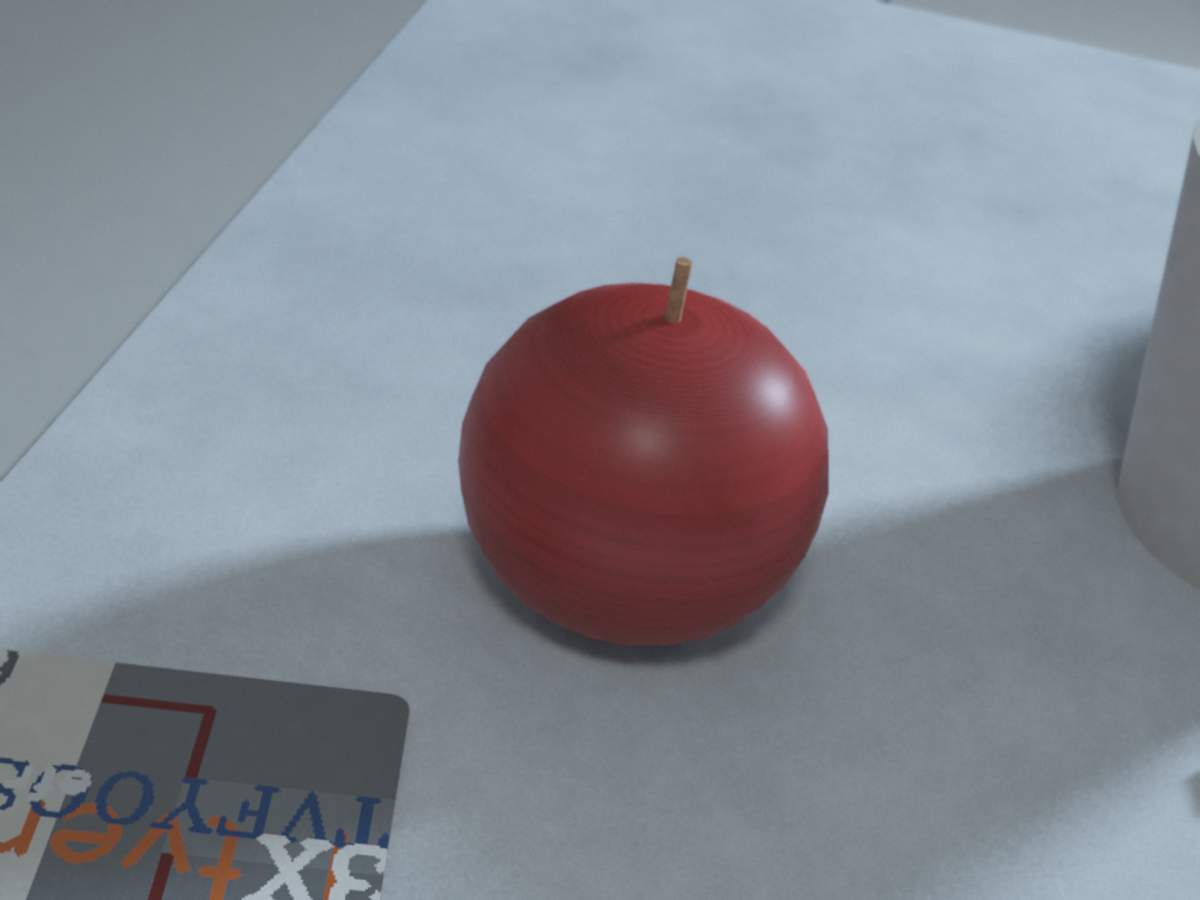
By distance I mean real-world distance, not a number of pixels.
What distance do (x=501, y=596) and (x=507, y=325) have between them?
3.40 inches

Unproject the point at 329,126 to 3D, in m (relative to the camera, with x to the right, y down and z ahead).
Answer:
(-0.069, -0.082, 0.399)

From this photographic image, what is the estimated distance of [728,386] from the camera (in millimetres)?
232

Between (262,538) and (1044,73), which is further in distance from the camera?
(1044,73)

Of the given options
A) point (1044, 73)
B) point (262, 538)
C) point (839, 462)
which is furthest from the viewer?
point (1044, 73)

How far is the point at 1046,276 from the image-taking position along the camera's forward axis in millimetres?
390

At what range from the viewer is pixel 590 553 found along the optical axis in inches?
9.06

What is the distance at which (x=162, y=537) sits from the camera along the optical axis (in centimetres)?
26.6

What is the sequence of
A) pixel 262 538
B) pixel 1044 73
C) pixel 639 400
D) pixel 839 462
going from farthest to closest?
pixel 1044 73, pixel 839 462, pixel 262 538, pixel 639 400

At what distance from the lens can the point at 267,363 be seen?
1.023ft

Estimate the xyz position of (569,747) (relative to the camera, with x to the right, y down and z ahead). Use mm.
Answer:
(-5, 46, 241)

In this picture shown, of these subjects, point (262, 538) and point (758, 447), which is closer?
point (758, 447)

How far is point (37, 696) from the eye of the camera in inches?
9.17

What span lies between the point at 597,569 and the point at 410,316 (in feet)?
0.389

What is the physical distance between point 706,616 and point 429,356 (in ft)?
0.350

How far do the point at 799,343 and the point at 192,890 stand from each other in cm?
18.8

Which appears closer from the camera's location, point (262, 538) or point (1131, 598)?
point (262, 538)

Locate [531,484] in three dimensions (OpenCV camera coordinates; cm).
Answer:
(-1.0, 0.5, 23.2)

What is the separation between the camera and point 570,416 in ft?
0.753

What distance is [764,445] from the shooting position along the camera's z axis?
0.232 m

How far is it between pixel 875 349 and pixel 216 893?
0.197 m

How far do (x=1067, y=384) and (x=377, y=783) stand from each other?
19.3cm

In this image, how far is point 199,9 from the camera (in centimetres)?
202.3
